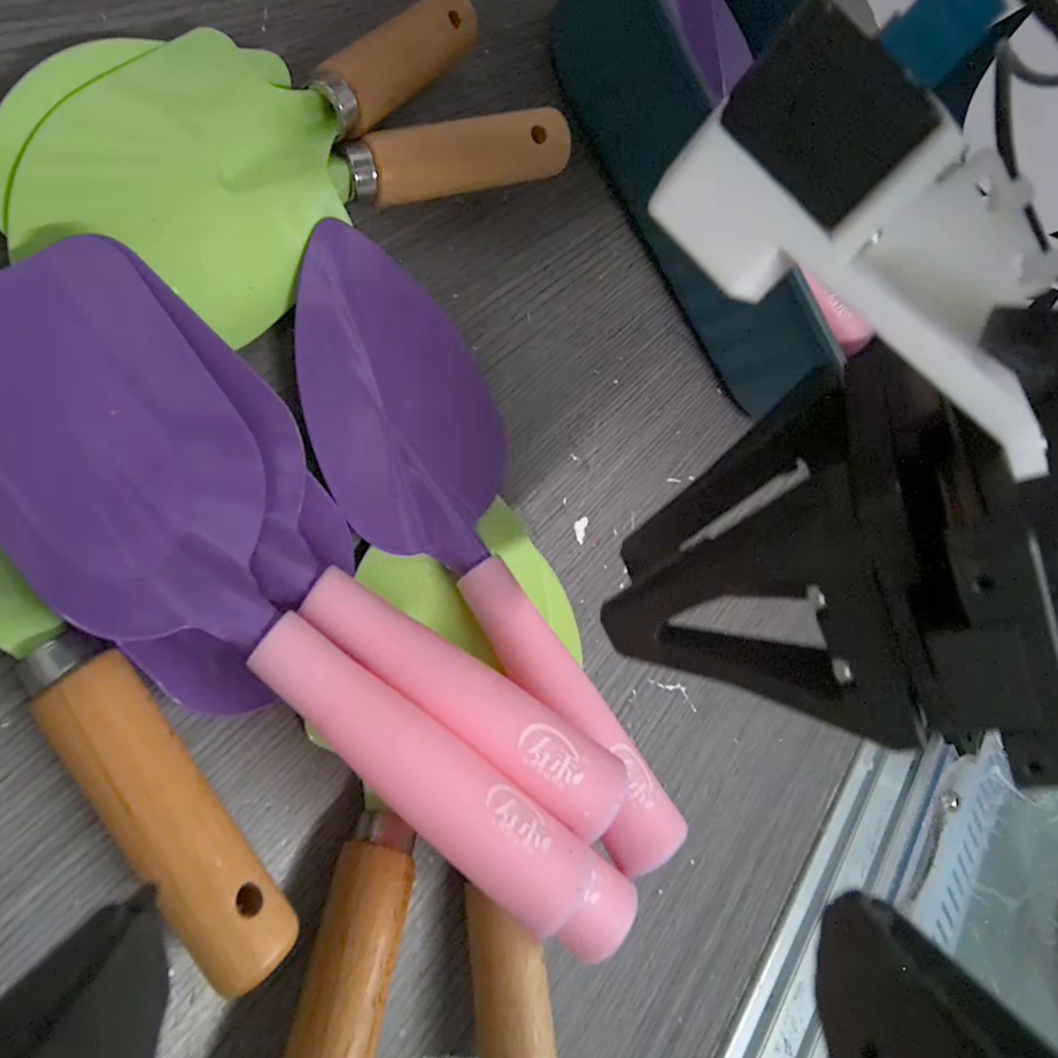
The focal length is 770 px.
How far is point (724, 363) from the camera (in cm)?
36.4
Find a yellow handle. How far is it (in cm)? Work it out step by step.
Location: (223, 904)
Edge pixels: (71, 673), (268, 974)
Size in pixels = √((268 − 71)² + (974 − 673)²) = 360 px
True size ≈ 7.7 cm
Distance from the camera = focal length × true size / size in pixels = 770 × 7.7 / 360 = 16.5 cm
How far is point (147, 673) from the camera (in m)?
0.186
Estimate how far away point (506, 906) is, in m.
0.189
